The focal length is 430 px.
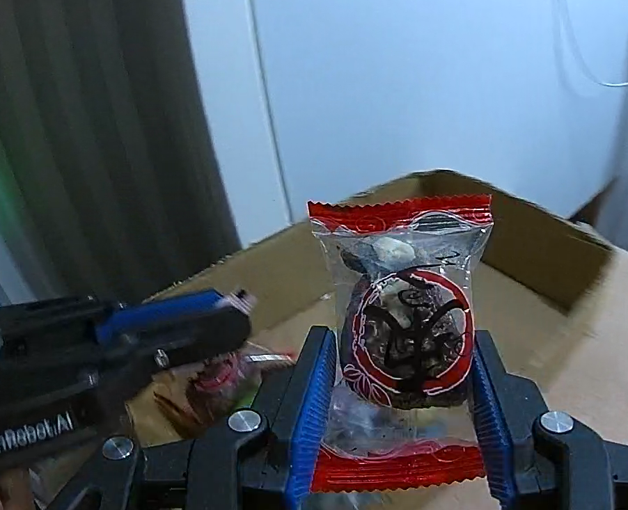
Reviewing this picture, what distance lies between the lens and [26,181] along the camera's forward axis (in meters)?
0.289

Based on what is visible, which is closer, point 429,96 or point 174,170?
point 429,96

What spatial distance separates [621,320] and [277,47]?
276 mm

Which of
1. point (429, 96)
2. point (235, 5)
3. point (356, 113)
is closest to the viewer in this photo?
point (235, 5)

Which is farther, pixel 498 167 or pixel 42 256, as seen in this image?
pixel 498 167

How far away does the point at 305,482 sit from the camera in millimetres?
72

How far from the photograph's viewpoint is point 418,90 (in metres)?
0.294

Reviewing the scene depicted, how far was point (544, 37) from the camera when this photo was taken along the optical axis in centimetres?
34.4

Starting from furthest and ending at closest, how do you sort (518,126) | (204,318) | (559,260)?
(518,126) → (559,260) → (204,318)

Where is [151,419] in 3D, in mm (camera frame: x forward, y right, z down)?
(223, -97, 94)

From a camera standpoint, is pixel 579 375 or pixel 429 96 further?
pixel 429 96

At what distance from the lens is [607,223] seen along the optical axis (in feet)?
2.165

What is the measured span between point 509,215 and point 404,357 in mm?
202

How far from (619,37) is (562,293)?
0.463 meters

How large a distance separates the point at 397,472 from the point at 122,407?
7.8 centimetres

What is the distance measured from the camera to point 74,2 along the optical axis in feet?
0.795

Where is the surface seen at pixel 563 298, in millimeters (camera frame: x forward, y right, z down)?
(240, 158, 30)

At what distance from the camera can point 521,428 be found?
0.223 feet

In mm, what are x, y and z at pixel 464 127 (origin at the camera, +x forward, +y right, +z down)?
(339, 126, -109)

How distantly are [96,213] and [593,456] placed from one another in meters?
0.372

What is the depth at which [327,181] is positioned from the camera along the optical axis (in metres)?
0.283

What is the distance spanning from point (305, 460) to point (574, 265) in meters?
0.220

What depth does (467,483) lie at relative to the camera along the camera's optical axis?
177 mm
